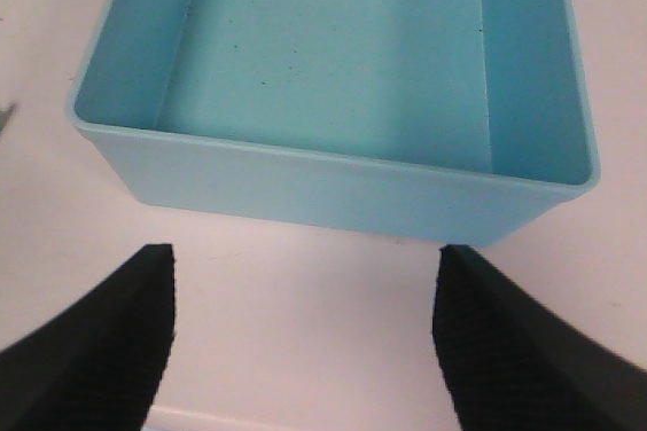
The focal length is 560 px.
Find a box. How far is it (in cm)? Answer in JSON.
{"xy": [350, 59], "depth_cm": 39.0}
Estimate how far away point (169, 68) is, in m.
0.373
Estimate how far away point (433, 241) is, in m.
0.333
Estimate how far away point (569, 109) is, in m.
0.272
